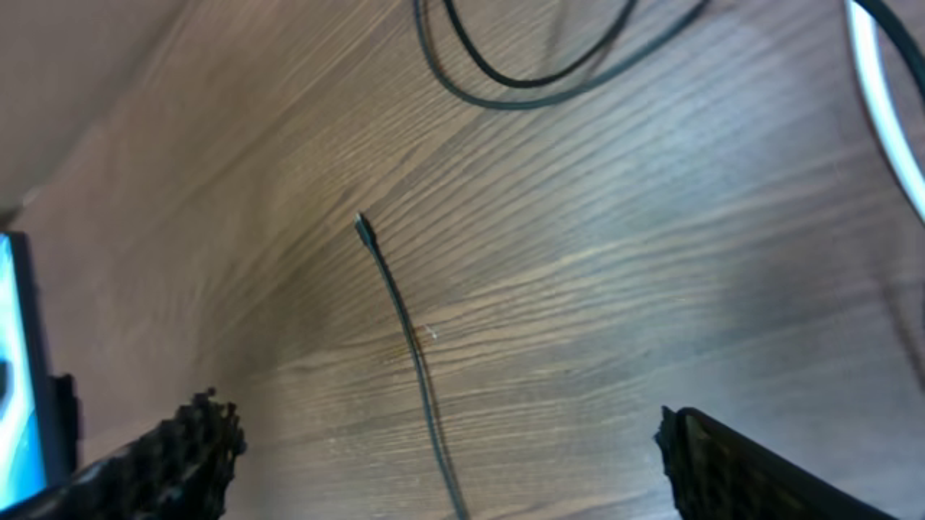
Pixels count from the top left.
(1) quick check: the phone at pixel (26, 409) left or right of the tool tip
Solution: Left
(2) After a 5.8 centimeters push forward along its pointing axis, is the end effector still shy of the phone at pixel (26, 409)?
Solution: Yes
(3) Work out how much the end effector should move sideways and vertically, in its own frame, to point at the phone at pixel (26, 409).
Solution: 17.8 centimeters left; 6.6 centimeters down
